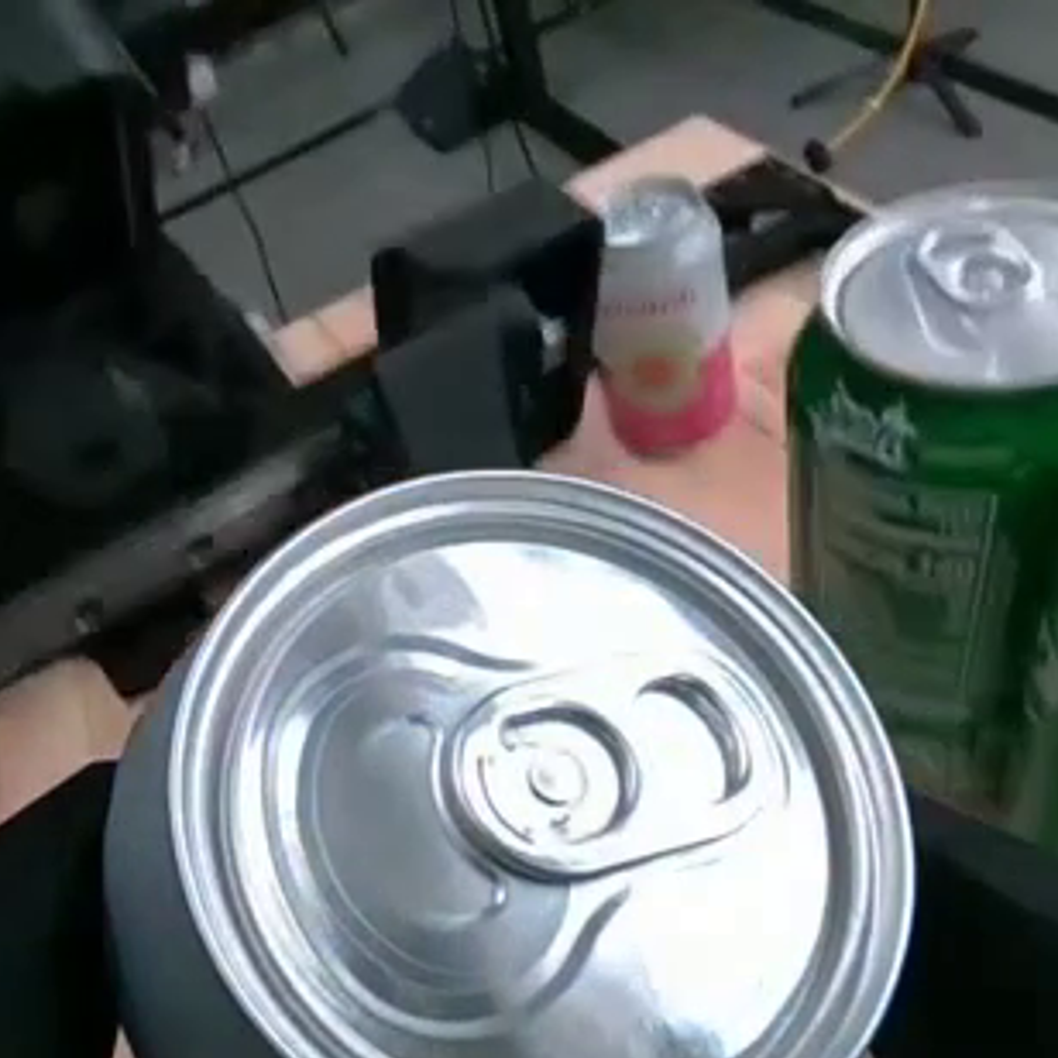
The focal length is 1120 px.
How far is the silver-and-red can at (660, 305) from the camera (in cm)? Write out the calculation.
True span ≈ 12.8 cm
Opposite edges: (651, 179), (672, 450)
Span in pixels = √((672 − 651)² + (450 − 179)²) = 272 px
Depth = focal length × true span / span in pixels = 1120 × 12.8 / 272 = 52.7 cm
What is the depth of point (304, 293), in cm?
231.2
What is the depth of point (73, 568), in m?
0.169
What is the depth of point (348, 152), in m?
2.654
